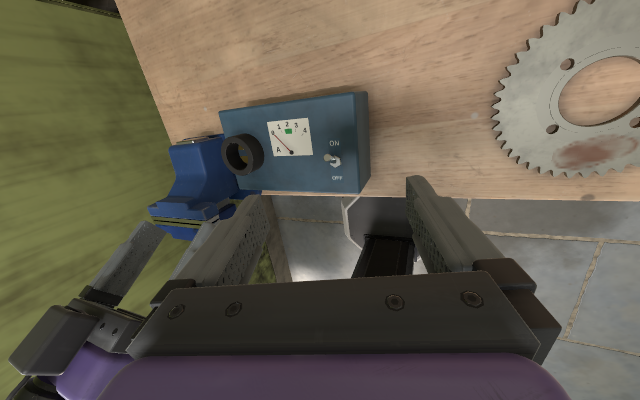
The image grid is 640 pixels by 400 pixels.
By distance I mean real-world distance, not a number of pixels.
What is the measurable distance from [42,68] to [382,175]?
990mm

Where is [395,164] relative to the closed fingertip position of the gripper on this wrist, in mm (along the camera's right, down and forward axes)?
(99, -53, 169)

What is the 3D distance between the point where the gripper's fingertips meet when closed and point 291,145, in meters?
0.166

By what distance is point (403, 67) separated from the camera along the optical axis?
272mm

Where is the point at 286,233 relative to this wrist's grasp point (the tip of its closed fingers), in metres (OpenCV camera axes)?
(-0.261, 0.250, 1.556)

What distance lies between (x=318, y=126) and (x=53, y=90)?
90.1 centimetres

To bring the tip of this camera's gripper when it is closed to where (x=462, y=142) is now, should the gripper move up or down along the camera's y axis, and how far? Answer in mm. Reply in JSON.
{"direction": "up", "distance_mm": 73}

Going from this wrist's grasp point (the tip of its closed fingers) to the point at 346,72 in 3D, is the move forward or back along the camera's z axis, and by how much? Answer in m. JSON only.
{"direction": "forward", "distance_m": 0.145}

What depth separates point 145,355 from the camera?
0.058 meters

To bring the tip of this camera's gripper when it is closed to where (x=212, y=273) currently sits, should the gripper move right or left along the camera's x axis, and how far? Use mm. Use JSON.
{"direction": "left", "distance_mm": 52}

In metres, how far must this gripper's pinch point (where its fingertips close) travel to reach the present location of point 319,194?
0.241

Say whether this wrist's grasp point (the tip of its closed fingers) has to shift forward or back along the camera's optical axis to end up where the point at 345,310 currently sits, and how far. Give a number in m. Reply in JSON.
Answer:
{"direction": "back", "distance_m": 0.096}

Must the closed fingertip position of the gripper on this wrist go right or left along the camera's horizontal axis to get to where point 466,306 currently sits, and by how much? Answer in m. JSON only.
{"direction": "right", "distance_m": 0.026}

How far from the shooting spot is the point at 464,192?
0.991ft

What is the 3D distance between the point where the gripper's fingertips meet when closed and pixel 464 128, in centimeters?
22.3

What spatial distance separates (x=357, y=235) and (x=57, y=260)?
1.089m

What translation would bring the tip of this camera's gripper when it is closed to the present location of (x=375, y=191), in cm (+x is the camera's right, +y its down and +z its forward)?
(7.7, -1.6, 19.8)

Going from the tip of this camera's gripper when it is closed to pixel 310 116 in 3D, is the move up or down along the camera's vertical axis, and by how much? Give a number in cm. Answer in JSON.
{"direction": "up", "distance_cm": 10.2}

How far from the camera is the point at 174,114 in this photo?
0.451 m

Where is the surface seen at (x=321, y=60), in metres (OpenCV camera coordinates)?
(0.002, -0.187, 0.304)
